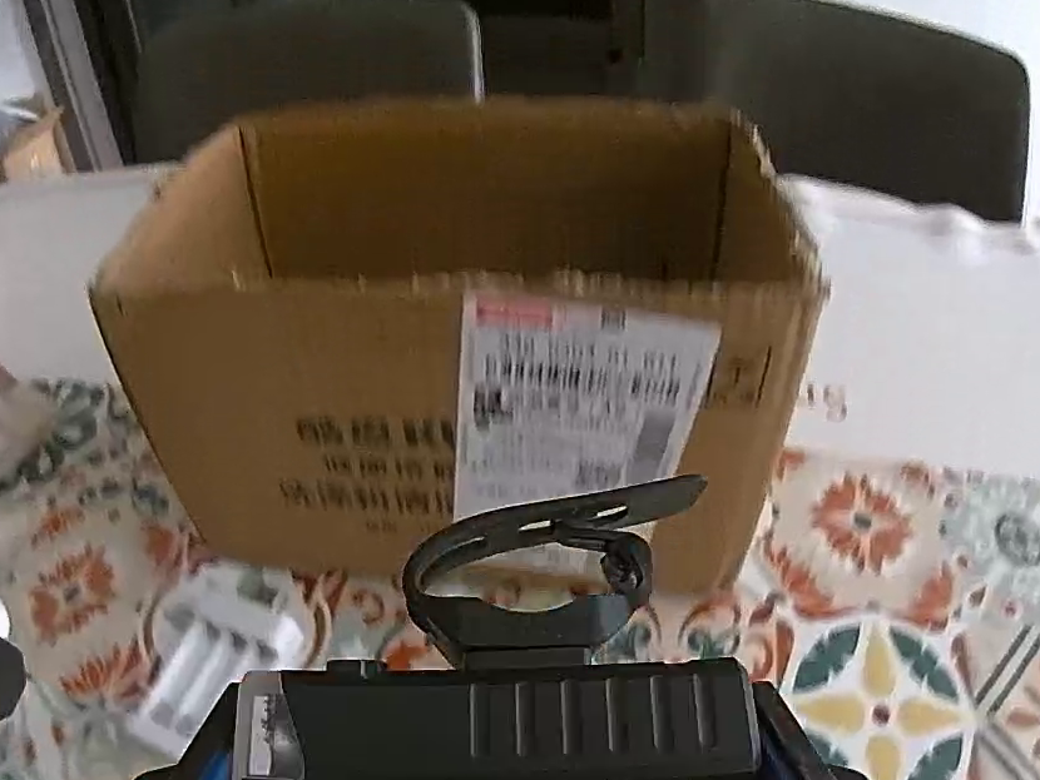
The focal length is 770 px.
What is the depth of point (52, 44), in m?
1.31
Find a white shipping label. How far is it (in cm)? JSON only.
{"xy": [574, 397], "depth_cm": 23.7}
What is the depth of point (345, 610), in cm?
32.5
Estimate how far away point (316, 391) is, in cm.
24.5
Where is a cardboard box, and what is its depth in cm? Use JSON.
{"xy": [282, 307], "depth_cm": 22.0}
